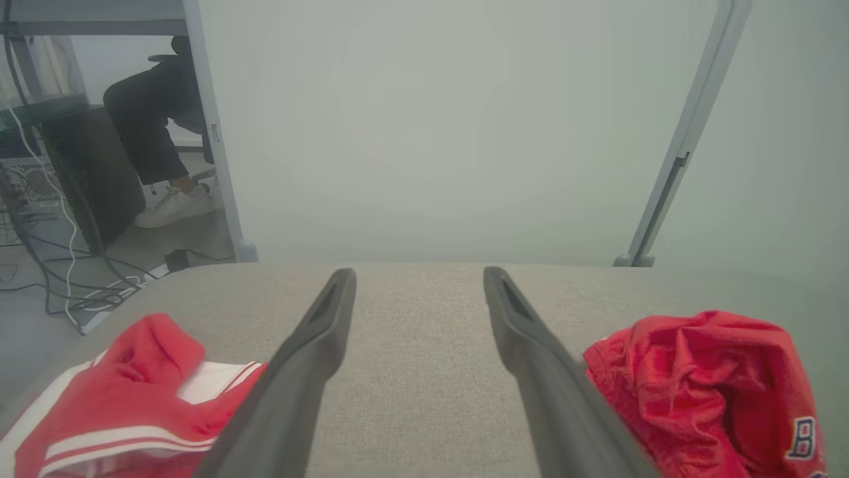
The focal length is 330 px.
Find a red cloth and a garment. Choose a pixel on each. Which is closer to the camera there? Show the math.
Red cloth: pixel (700, 379), depth ≈ 20.4 cm
Garment: pixel (151, 97), depth ≈ 122.0 cm
Depths: 20.4 < 122.0
Answer: red cloth
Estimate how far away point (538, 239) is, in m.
0.81
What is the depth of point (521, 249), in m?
0.82
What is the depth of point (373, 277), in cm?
43.9
